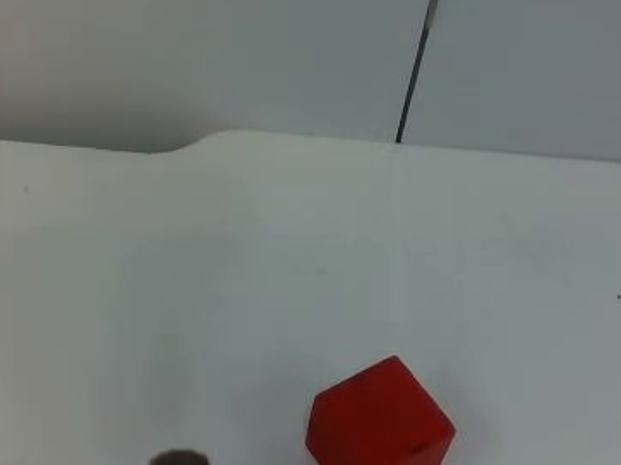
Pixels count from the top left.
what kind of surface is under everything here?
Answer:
it's a plain, pale white surface with a few tiny marks on it.
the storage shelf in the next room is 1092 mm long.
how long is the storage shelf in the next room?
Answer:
1092 mm
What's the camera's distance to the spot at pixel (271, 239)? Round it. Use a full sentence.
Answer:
Looking through the camera, the spot at pixel (271, 239) is about 0.64 m away.
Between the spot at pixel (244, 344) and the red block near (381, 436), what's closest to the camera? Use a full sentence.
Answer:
Of the two, the spot at pixel (244, 344) and the red block near (381, 436), the one nearest the camera is the red block near (381, 436).
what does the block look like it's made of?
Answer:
it looks like smooth plastic or something painted, but i can't be sure from the photo.
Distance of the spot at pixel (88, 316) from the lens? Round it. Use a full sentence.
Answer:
Relative to the camera, the spot at pixel (88, 316) sits at a depth of 0.59 m.
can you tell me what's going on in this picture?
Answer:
a red block sits near the bottom of a mostly empty white surface. behind it there's a plain grey background with a thin dark line running up it. the tip of something dark and rounded just pokes in at the bottom edge.
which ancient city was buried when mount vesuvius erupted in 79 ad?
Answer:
pompeii (herculaneum was buried too)
